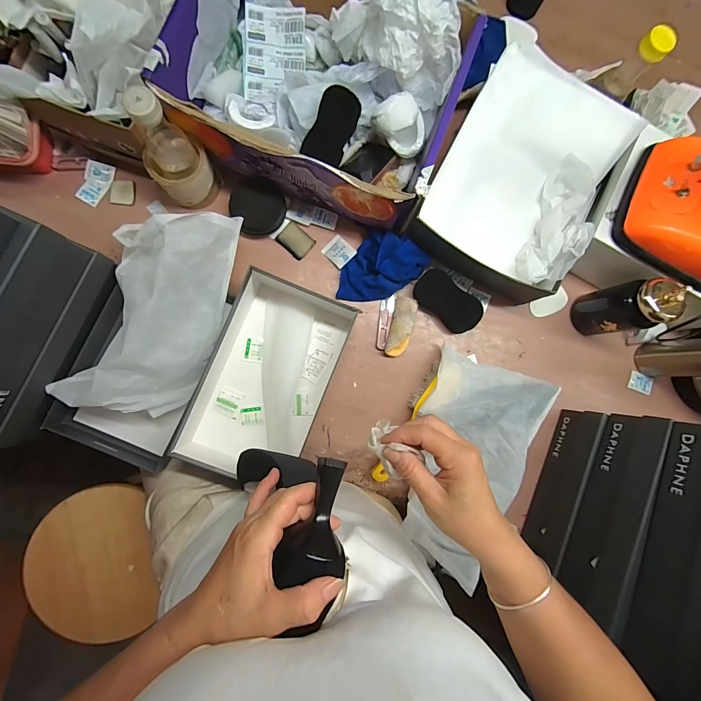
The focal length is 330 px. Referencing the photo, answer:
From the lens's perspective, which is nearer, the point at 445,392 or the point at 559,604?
the point at 559,604

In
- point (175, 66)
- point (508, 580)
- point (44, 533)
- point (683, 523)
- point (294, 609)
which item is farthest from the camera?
point (44, 533)

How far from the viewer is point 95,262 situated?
1.571ft

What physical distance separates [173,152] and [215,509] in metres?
0.53

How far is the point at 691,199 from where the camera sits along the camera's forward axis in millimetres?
465

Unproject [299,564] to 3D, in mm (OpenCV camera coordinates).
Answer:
(-40, 168, 262)

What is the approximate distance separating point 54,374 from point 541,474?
31.83 inches

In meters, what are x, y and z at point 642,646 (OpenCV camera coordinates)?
(0.318, 0.322, 0.363)

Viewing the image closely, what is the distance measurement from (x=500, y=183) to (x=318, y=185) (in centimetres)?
31.4

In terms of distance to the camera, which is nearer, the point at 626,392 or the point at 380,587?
the point at 380,587

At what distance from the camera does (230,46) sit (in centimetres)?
55.9

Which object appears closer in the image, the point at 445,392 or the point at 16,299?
the point at 16,299

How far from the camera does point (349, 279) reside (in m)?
0.58

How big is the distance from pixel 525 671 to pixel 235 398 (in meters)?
0.49

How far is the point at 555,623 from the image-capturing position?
0.28 m

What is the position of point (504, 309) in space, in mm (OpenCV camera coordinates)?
(285, -76, 617)

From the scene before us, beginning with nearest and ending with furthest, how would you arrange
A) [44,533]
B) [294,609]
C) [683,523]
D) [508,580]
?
[294,609] → [508,580] → [683,523] → [44,533]

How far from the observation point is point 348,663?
200 millimetres

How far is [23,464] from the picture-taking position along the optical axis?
1.12m

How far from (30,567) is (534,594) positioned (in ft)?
2.66

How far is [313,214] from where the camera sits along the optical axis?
595 mm

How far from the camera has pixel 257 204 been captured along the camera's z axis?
0.56 metres

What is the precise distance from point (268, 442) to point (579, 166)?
676 mm
